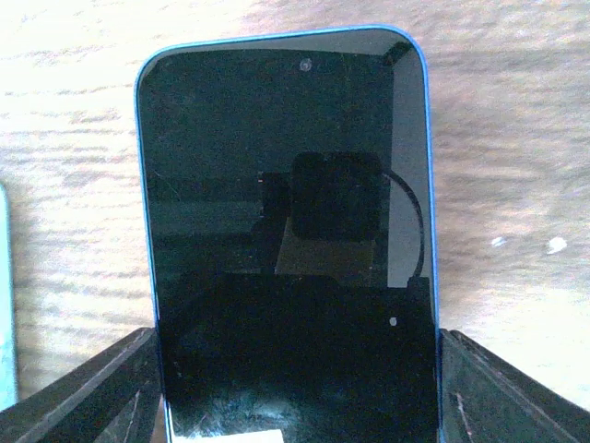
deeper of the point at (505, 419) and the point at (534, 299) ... the point at (534, 299)
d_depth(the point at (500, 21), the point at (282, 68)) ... 3.1 cm
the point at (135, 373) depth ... 8.0 cm
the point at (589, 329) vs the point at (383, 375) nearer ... the point at (383, 375)
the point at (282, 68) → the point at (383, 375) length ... 7.7 cm
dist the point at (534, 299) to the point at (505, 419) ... 7.3 cm
